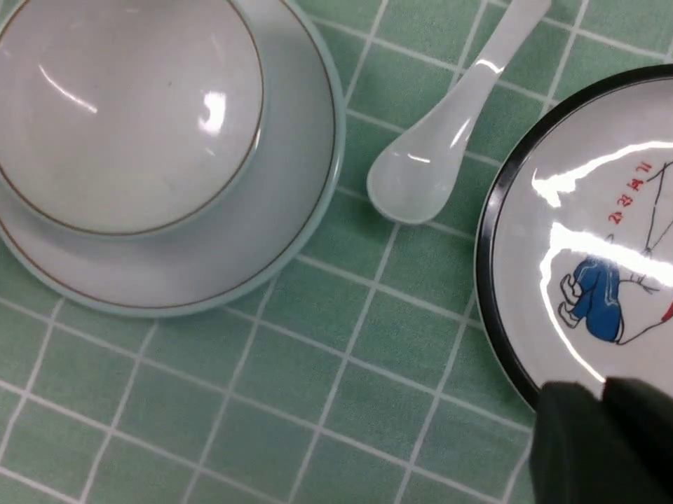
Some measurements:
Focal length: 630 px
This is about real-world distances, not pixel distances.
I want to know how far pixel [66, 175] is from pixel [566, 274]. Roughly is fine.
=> 24 cm.
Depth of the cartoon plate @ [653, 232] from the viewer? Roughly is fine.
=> 31 cm.
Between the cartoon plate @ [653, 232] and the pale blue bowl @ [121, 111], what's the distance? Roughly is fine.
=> 25 cm.
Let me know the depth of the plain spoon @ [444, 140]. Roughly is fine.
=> 31 cm.
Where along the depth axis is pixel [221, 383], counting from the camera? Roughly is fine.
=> 32 cm.
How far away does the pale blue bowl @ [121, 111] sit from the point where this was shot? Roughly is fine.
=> 29 cm.
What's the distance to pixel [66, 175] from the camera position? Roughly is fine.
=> 29 cm.
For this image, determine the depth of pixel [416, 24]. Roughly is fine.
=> 33 cm.
